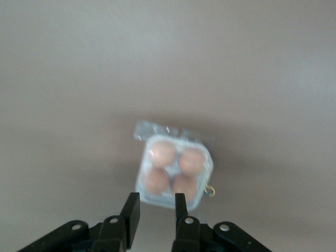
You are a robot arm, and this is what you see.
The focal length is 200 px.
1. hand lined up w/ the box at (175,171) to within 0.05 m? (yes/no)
yes
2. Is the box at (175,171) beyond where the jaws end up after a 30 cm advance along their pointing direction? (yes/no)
no
